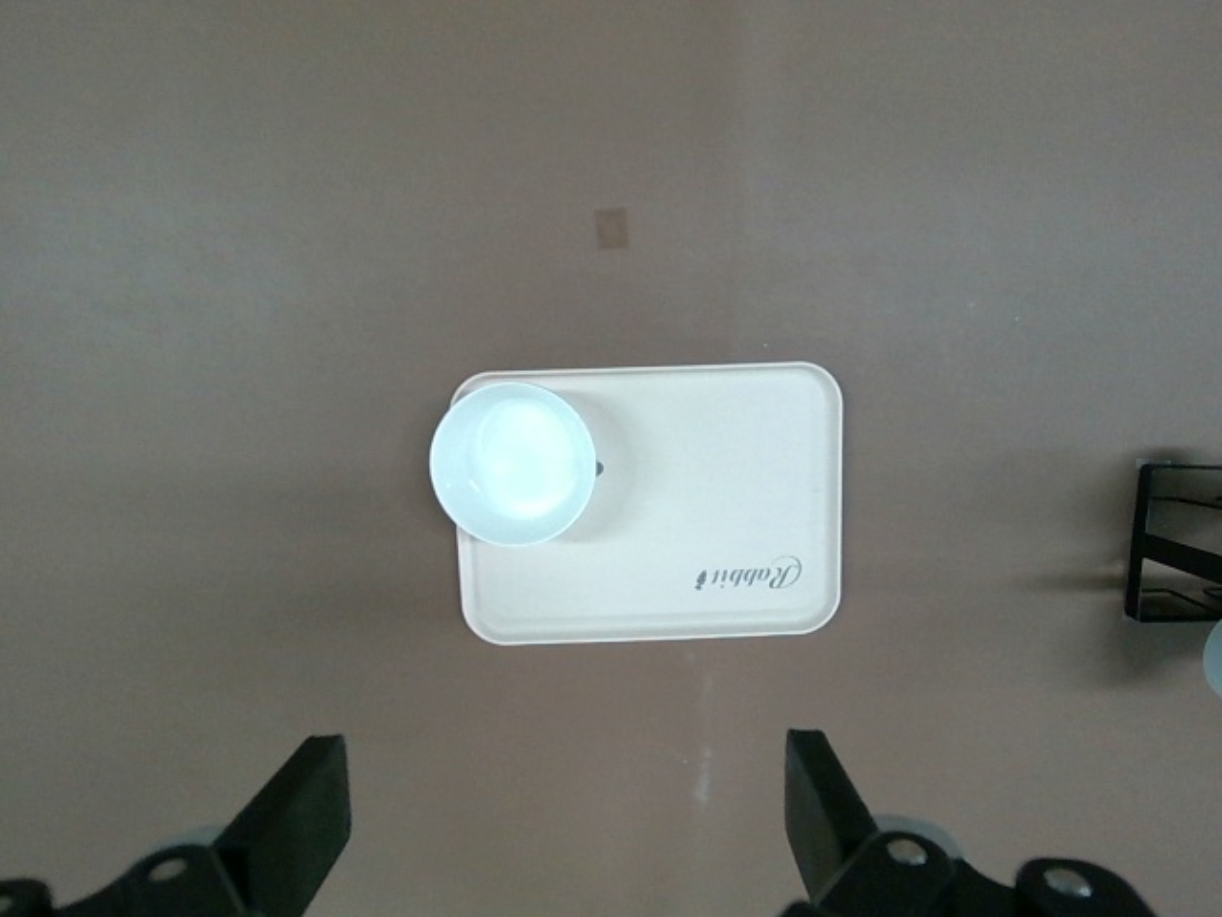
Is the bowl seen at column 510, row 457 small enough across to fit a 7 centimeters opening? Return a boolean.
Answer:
False
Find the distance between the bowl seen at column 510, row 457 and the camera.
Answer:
The bowl seen at column 510, row 457 lies at roughly 56.9 centimeters from the camera.
